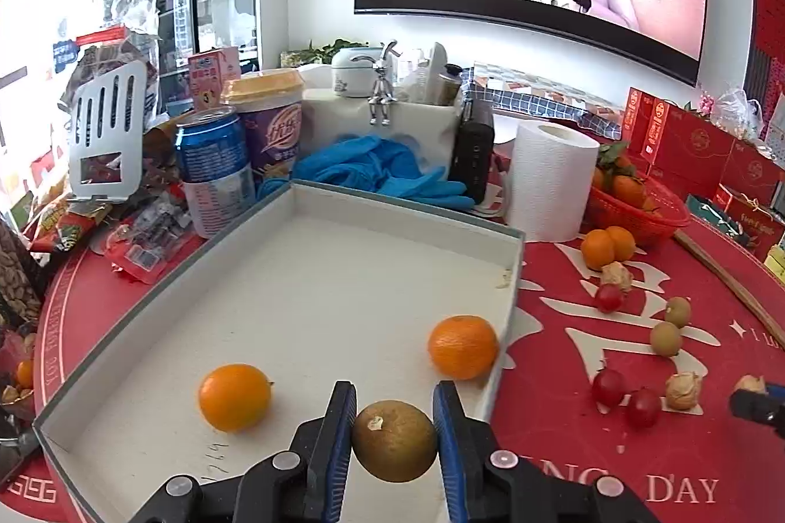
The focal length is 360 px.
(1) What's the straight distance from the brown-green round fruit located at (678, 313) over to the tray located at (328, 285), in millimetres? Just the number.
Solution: 275
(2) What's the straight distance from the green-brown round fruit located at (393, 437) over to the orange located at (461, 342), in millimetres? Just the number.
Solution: 89
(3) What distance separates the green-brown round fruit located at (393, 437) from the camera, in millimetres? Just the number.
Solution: 96
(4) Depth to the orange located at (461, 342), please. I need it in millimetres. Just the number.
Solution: 176
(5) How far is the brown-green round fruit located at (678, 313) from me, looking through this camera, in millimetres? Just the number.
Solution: 218
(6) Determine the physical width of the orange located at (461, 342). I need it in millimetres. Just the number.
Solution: 35
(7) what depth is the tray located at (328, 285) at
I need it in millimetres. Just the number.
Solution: 249
